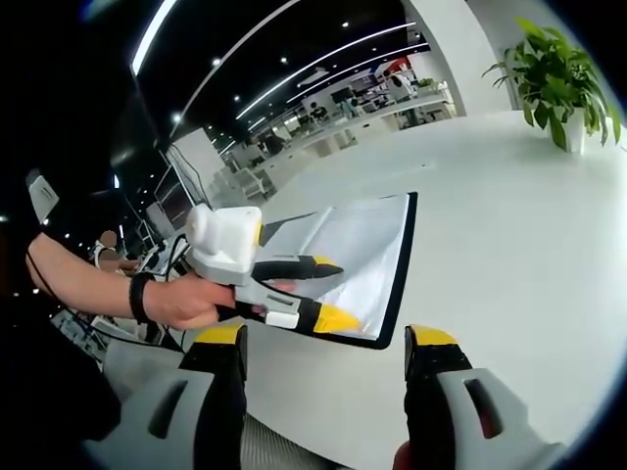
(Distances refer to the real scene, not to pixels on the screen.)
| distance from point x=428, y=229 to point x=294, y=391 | 29 centimetres |
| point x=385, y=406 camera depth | 13 centimetres |
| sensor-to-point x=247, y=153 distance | 447 centimetres |
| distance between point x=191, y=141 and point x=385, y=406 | 531 centimetres |
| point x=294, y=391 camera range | 19 centimetres |
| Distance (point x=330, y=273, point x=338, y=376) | 15 centimetres |
